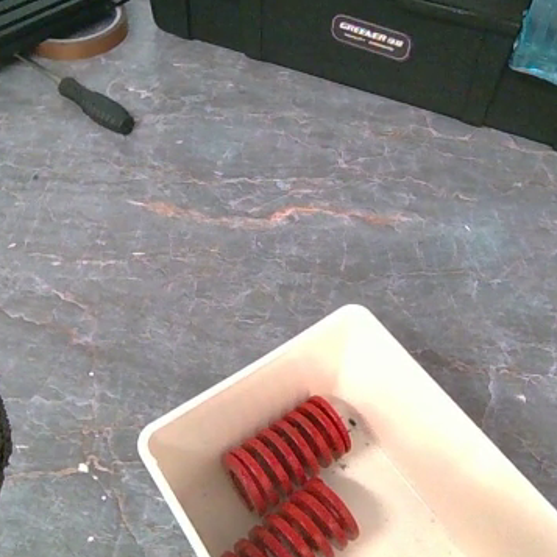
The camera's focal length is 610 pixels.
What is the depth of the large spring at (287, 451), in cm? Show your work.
Physical size ~ 2.6 cm
Edges: (271, 427), (306, 480)
Apparent size = sqrt((306 - 271)**2 + (480 - 427)**2) = 64 px
Distance from the camera = focal length * physical size / apparent size = 610 * 2.6 / 64 = 24.8 cm
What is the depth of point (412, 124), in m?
0.452
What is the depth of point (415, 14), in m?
0.405
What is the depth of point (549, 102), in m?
0.410
